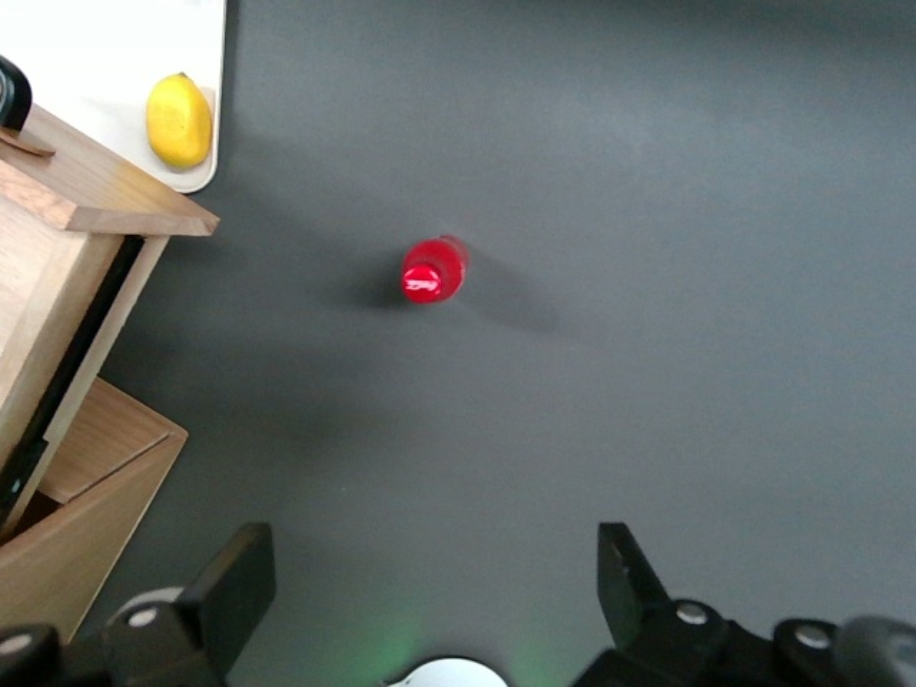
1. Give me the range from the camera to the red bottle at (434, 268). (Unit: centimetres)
38.8 centimetres
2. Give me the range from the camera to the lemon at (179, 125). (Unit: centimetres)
49.6 centimetres
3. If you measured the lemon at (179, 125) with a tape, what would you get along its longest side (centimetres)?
8.2 centimetres
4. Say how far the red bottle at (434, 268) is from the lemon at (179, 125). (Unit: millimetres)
298 millimetres
